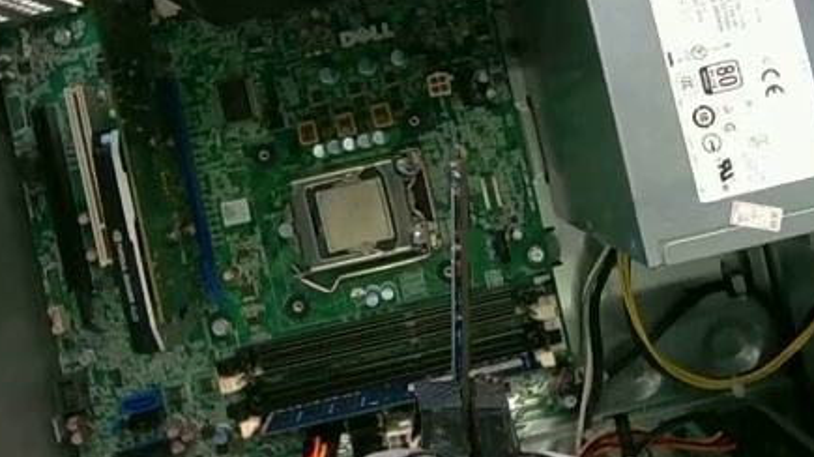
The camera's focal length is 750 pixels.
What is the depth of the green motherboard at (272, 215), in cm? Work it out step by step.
Real size ≈ 24.3 cm
Edge pixels: (38, 256), (531, 172)
Size in the image = √((531 - 38)² + (256 - 172)²) = 500 px
Depth = focal length · real size / size in the image = 750 · 24.3 / 500 = 36.5 cm
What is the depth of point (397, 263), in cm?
35.6
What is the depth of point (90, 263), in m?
0.356
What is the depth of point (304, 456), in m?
0.349
